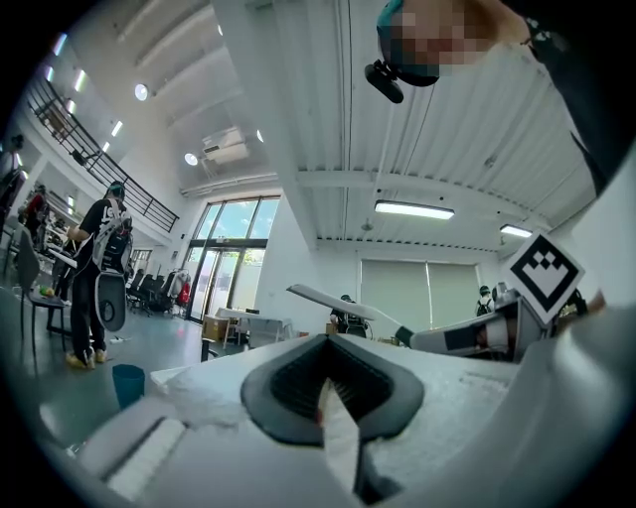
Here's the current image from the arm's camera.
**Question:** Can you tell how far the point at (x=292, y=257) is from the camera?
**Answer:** Around 3.51 m.

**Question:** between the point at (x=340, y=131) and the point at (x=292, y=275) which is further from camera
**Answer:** The point at (x=292, y=275).

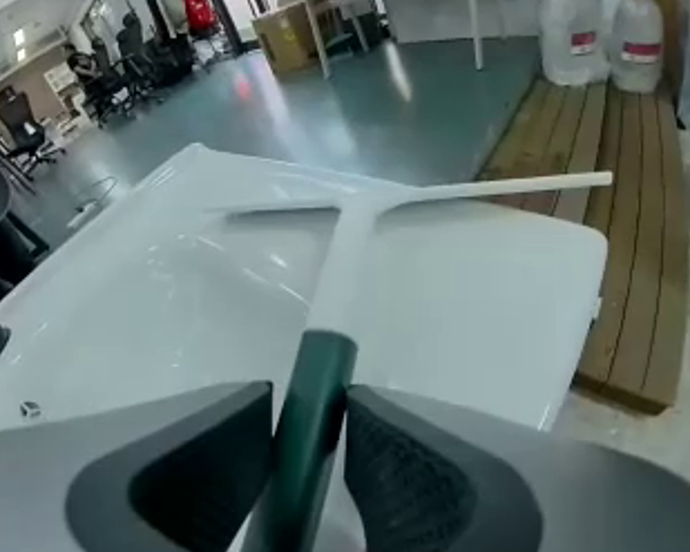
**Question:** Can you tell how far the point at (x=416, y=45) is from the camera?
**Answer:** Around 1.88 m.

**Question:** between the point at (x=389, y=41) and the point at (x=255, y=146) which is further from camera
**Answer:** The point at (x=389, y=41).

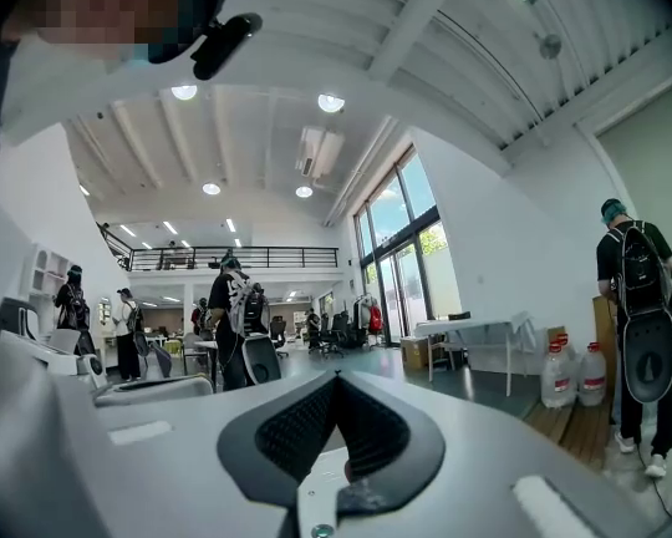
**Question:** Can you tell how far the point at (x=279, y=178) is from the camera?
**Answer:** Around 5.92 m.

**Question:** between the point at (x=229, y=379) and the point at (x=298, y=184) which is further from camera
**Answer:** The point at (x=298, y=184).

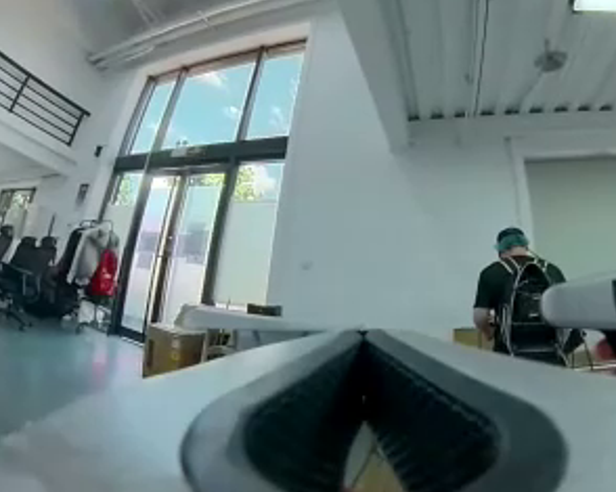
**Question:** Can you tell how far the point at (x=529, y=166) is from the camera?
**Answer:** Around 2.38 m.

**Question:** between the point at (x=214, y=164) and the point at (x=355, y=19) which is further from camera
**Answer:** The point at (x=214, y=164).

